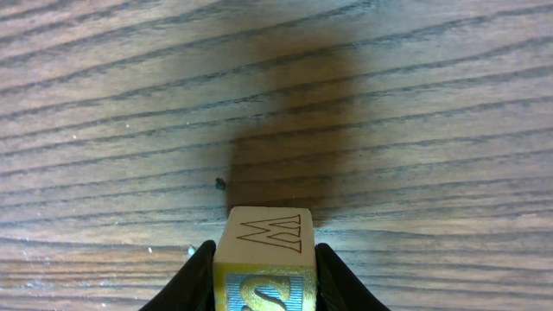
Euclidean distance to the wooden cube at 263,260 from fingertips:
2.1 centimetres.
